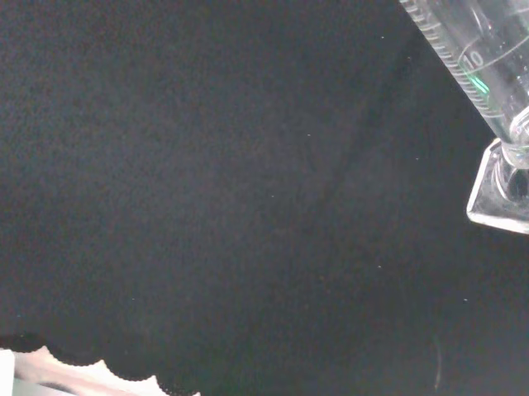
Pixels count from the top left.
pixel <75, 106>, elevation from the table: 0.0 centimetres
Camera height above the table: 28.3 centimetres
